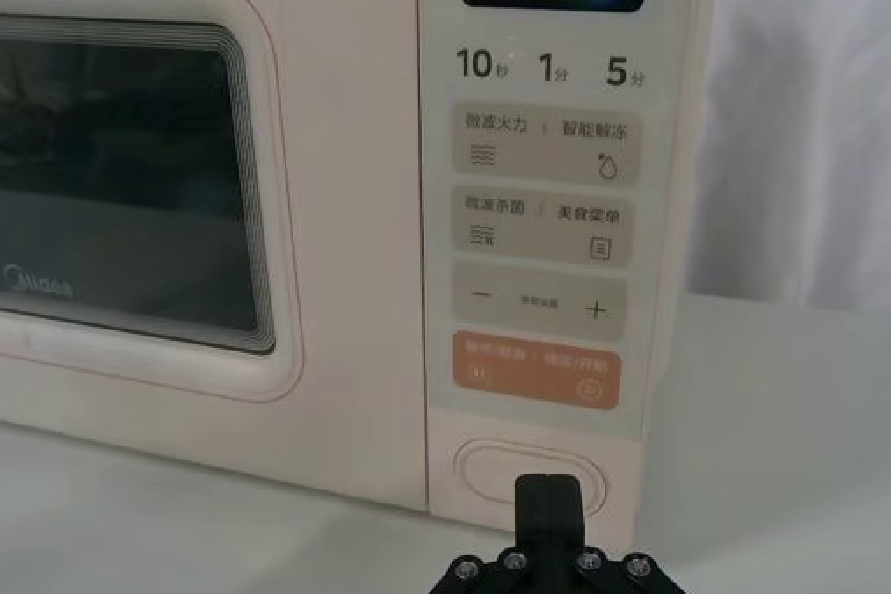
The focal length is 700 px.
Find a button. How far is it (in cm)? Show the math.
Position in the image: (496, 294)
Edges: (453, 291), (624, 311)
Size in the image = √((624 − 453)² + (311 − 291)²) = 172 px
True size ≈ 5.7 cm
Distance from the camera = focal length × true size ÷ size in the image = 700 × 5.7 ÷ 172 = 23.2 cm
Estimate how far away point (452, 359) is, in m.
0.244
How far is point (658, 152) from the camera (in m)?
0.200
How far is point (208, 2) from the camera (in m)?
0.219
